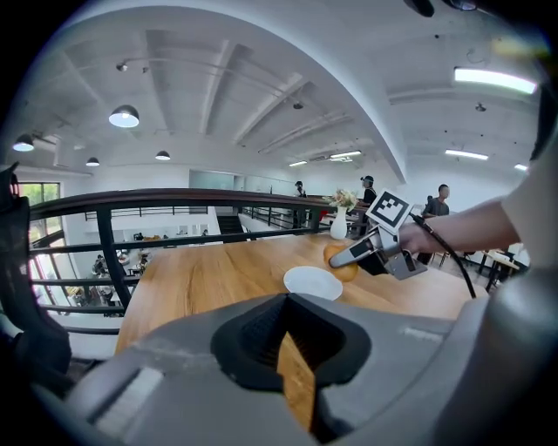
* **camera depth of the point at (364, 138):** 328 centimetres
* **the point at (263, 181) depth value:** 572 centimetres
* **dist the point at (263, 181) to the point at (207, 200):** 552 centimetres
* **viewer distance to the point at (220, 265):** 37 centimetres
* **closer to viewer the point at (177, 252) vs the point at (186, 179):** The point at (177, 252)
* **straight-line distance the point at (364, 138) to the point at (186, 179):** 678 centimetres
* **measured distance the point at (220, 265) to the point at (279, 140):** 529 centimetres
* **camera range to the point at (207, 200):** 53 centimetres
